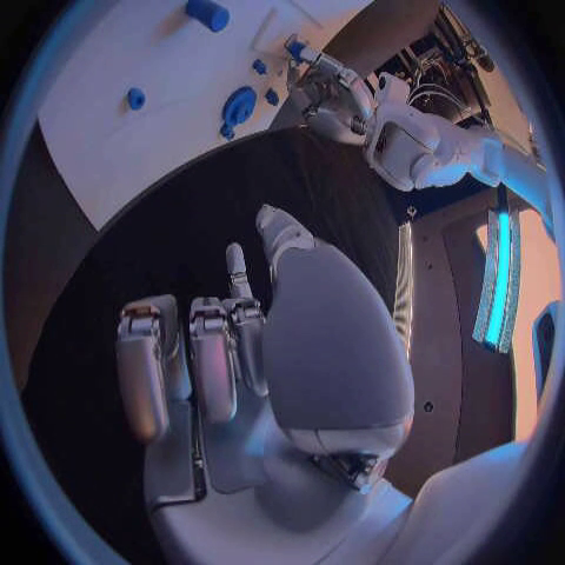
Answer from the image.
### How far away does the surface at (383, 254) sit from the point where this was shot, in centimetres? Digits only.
144.4

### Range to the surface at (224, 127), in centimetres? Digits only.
20.3

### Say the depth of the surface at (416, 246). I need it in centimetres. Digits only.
170.7

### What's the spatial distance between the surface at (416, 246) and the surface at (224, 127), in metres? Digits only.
2.523

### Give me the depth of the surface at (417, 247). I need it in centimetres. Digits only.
168.3

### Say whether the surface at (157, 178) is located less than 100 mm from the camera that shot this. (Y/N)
N.

